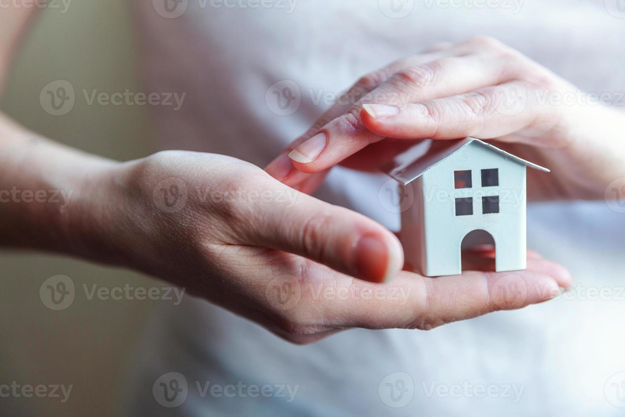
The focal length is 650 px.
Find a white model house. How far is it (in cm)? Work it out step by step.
Pixel: (461, 204)
Endpoints: (384, 170), (525, 231)
Size in pixels = √((525 - 384)² + (231 - 170)²) = 154 px
Real size ≈ 5.2 cm
Depth = focal length · real size / size in pixels = 650 · 5.2 / 154 = 21.9 cm
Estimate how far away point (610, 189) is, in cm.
26.2
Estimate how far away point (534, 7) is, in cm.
27.7
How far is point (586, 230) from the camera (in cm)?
28.1
